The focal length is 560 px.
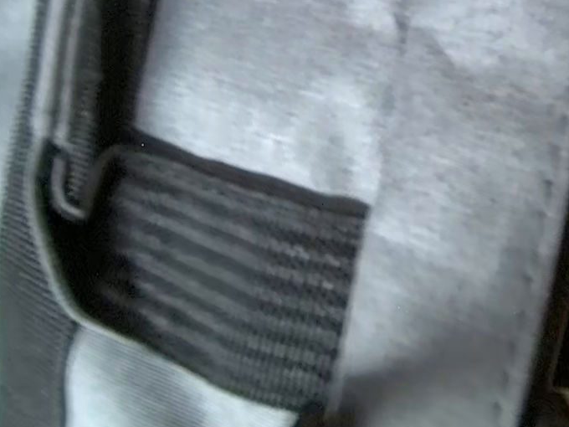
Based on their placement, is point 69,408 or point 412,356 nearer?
point 412,356

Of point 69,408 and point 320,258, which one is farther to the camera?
point 69,408

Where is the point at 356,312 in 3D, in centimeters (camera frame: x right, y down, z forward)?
(1.2, 1.4, 9.1)

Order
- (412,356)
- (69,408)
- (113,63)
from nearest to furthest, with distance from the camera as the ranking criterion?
(412,356), (113,63), (69,408)

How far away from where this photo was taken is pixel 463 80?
0.075 m

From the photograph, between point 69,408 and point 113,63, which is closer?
point 113,63

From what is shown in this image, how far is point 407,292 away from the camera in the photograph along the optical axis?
3.32 inches

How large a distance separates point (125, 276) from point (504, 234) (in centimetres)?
8.0

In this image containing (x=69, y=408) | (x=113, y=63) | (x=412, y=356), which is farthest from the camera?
(x=69, y=408)

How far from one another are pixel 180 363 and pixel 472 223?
0.218 ft

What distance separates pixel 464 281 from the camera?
0.079m

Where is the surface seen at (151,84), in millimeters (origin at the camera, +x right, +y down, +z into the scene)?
(-26, -25, 120)

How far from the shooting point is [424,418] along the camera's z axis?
85 mm

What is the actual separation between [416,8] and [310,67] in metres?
0.022

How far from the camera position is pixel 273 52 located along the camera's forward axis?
99 millimetres

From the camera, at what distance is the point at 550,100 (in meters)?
0.068

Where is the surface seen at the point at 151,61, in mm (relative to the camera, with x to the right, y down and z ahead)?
(-26, -29, 120)

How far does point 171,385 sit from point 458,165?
73 millimetres

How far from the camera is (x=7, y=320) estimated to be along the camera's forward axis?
0.521 ft

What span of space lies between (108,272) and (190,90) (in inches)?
1.59

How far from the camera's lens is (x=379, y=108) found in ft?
0.285

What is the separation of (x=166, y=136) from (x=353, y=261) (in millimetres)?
47

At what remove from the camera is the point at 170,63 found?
0.380ft
